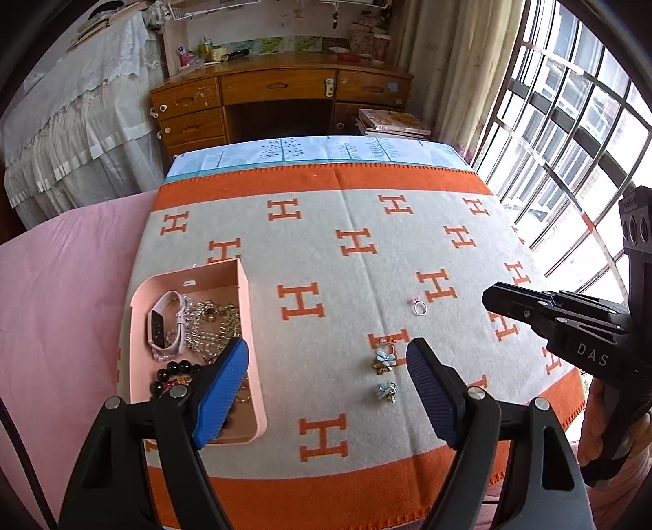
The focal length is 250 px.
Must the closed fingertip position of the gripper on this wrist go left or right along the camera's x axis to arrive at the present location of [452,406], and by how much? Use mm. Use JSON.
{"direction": "right", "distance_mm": 42}

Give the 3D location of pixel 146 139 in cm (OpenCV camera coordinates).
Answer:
(-88.5, -68.1, 87.1)

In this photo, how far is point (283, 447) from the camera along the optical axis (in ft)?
0.64

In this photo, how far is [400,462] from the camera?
189mm

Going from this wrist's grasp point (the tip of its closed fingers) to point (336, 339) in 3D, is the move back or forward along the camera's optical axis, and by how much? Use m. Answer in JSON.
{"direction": "forward", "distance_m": 0.126}

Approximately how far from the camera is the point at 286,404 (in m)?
0.22

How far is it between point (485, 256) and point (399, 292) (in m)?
0.17

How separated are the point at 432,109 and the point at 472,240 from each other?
0.80 m

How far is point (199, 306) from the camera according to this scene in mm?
254

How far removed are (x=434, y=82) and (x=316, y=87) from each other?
0.49 metres

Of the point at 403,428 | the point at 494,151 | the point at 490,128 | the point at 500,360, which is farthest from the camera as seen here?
the point at 494,151

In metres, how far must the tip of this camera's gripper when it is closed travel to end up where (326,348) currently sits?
0.13

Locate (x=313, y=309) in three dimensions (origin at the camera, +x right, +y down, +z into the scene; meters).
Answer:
(-0.013, 0.036, 0.274)

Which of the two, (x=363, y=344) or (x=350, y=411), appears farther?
(x=363, y=344)

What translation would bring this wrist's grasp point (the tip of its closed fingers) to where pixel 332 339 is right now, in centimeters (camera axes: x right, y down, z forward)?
(0.9, 3.1, 12.7)

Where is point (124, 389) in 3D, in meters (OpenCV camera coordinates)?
(-0.235, 0.133, 0.201)

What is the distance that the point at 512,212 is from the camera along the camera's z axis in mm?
743

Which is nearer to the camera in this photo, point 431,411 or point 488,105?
point 431,411

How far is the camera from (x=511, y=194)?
2.361 ft

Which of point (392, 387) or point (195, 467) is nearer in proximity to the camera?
point (195, 467)

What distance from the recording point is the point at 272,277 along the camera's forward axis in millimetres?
292

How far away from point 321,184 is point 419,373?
35.1 cm

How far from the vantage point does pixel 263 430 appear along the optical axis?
0.619 ft

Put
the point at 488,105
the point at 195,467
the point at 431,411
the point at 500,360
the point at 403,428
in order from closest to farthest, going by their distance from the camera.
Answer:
the point at 195,467
the point at 431,411
the point at 403,428
the point at 500,360
the point at 488,105

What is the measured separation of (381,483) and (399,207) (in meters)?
0.37

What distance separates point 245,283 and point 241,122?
3.914 ft

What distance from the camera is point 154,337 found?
21.6cm
